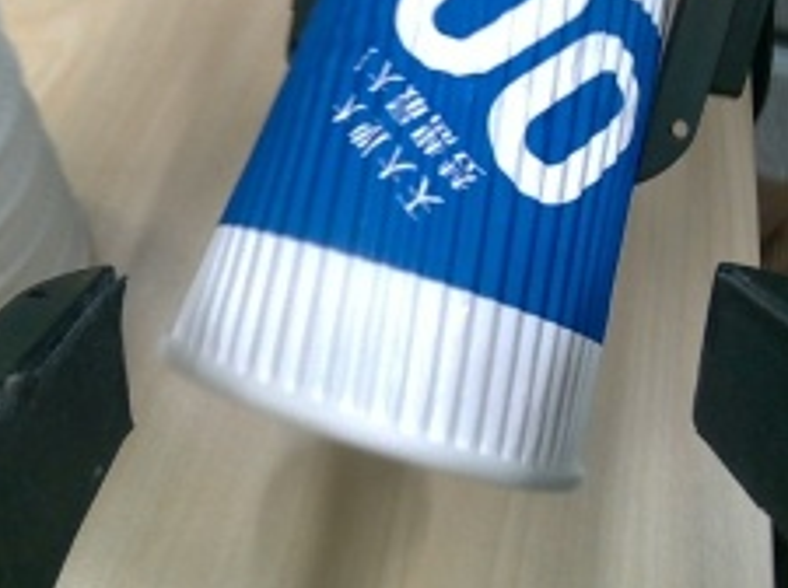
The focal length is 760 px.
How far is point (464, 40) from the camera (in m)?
0.108
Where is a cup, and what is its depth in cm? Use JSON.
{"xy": [394, 313], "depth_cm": 10.0}
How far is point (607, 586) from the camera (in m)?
0.169
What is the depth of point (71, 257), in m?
0.197
